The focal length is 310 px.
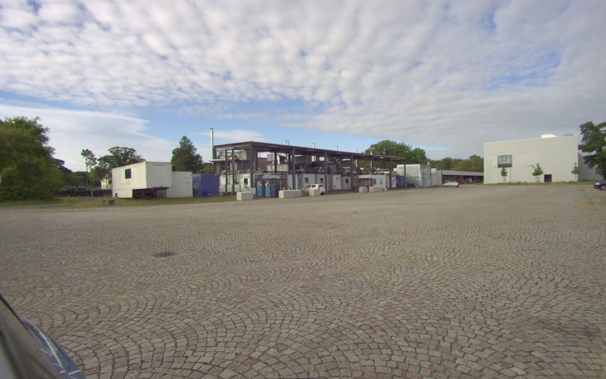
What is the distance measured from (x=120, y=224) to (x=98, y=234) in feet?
8.80

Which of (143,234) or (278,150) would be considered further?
(278,150)

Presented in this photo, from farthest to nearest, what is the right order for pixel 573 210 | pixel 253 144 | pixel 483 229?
pixel 253 144 > pixel 573 210 > pixel 483 229

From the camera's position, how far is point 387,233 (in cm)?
983

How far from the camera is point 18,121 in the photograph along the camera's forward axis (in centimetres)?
3838

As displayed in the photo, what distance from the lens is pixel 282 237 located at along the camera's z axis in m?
9.84

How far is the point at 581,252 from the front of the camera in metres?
6.57

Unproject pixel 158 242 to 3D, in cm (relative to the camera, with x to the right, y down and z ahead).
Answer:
(-433, 164, 979)

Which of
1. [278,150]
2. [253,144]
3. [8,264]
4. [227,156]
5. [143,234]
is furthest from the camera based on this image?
[278,150]

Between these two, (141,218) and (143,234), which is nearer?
(143,234)

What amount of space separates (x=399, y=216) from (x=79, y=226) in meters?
14.1

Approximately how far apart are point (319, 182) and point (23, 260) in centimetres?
4700

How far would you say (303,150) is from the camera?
50.4m

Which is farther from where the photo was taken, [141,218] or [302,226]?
[141,218]

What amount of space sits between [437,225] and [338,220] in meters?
3.73

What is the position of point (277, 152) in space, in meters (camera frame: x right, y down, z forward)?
(-3.08, -5.32, 47.56)

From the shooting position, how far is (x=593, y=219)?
1082cm

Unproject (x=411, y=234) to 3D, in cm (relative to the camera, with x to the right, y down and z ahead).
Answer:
(338, 134, 939)

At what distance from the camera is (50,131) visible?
41252 mm

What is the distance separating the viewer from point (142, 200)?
30.6 metres

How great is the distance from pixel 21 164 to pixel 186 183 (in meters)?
16.9

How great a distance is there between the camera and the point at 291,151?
45542 mm

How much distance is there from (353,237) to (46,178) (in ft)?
163
